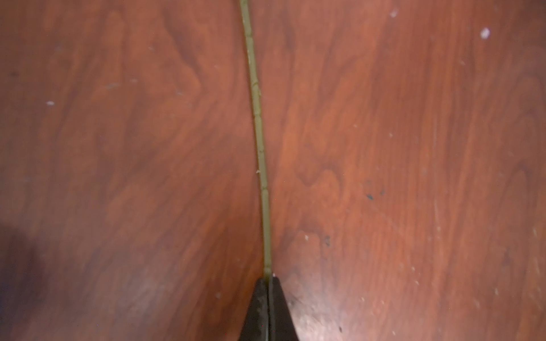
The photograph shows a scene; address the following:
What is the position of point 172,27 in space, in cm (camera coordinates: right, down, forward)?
(-4.6, -6.8, 9.2)

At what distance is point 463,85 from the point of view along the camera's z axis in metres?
0.12

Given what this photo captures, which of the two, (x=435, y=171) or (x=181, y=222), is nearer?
(x=181, y=222)

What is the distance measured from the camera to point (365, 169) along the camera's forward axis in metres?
0.11

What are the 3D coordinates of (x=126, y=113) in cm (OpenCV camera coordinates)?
(-6.5, -2.8, 8.8)

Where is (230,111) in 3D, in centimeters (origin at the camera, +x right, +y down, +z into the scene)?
(-1.9, -3.1, 9.7)

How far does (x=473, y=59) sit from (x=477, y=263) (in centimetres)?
12.6

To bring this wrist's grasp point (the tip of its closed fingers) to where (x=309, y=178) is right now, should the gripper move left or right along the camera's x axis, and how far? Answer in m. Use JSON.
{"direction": "right", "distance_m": 0.023}

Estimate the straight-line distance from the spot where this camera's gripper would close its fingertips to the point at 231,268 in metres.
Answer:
0.02

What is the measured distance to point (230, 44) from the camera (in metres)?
0.10

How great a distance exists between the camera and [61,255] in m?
0.08

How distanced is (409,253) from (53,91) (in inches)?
7.73

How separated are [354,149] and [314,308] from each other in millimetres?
84

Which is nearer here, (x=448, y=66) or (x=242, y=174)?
(x=242, y=174)

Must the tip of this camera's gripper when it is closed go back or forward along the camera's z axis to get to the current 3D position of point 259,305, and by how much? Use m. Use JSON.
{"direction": "back", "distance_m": 0.020}

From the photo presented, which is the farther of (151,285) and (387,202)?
(387,202)

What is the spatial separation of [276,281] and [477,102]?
16.8 centimetres

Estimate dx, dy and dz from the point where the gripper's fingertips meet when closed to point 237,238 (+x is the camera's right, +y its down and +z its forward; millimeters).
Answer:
(-15, -23, 1)

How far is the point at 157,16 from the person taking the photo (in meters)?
0.09

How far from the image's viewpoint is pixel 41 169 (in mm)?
82

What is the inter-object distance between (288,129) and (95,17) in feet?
0.33

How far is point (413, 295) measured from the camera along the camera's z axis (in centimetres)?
11.5

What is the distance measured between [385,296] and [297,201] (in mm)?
75

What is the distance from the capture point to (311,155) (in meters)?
0.10

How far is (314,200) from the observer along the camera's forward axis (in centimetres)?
10.4
